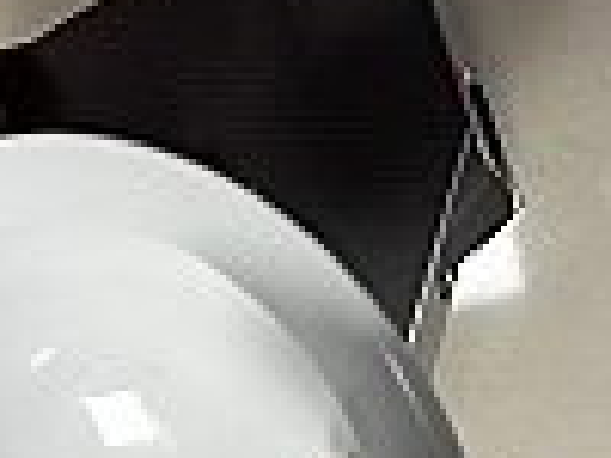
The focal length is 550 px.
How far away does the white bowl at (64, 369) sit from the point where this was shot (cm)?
16.2

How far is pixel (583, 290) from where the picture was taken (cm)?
66.6

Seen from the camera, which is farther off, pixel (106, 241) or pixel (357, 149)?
pixel (357, 149)

